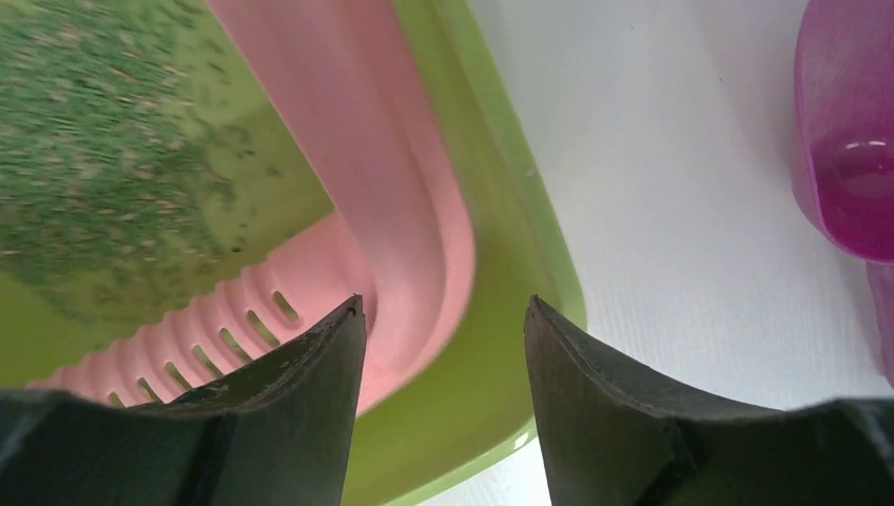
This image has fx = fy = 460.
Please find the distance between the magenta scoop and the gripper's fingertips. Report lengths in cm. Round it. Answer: 19 centimetres
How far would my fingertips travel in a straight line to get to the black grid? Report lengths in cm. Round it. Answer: not in this picture
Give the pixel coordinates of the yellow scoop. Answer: can't see any yellow scoop
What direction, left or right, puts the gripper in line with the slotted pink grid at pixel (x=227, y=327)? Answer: left
